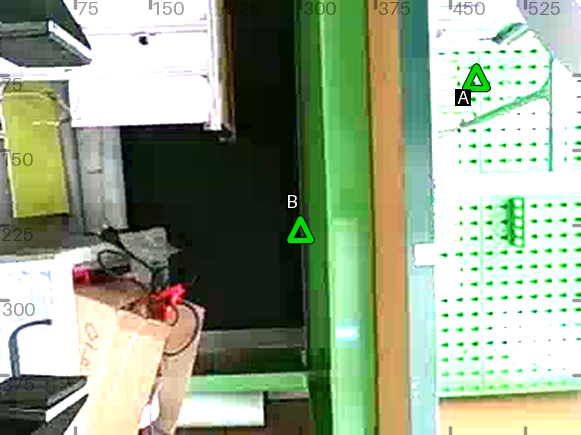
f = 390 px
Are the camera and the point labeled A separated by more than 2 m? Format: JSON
{"result": false}
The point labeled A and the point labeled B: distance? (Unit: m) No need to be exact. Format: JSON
{"result_m": 0.7}
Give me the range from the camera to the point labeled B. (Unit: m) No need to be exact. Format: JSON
{"result_m": 1.3}
